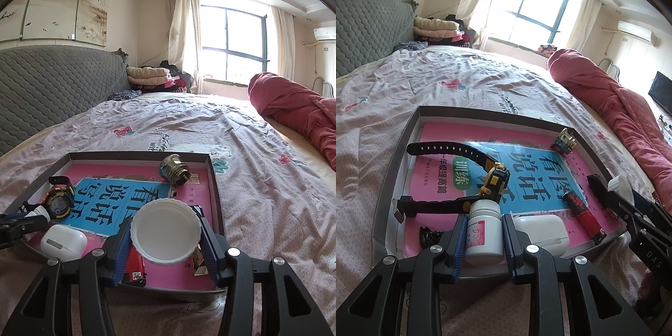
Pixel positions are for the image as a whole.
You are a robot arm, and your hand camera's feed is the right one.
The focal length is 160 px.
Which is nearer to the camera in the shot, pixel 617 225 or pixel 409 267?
pixel 409 267

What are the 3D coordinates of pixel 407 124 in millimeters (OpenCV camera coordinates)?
(-118, -56, 167)

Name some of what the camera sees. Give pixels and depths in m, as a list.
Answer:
- white earbud case (540, 233): 0.128 m
- red lighter (582, 212): 0.178 m
- grey cardboard tray (403, 145): 0.155 m
- white pill bottle (483, 241): 0.093 m
- metal bulb socket (565, 142): 0.253 m
- dark hair clip (428, 234): 0.107 m

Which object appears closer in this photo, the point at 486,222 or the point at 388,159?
the point at 486,222

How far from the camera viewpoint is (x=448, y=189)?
6.16 inches

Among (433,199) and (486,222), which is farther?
(433,199)

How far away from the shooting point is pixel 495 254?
0.289 feet

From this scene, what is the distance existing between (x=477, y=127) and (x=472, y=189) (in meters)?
0.124

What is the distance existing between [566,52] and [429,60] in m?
0.831

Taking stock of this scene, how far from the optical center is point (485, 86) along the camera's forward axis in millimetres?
430

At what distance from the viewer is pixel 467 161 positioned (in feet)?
0.638

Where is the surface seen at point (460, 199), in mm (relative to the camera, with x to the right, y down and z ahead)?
(-34, 24, 120)

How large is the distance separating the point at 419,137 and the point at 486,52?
1.517 metres

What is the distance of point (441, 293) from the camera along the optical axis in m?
0.087

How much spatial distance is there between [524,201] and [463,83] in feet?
1.256

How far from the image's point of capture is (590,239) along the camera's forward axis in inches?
6.41

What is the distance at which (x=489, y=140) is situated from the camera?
0.786 feet

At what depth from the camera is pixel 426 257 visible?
6.2 centimetres
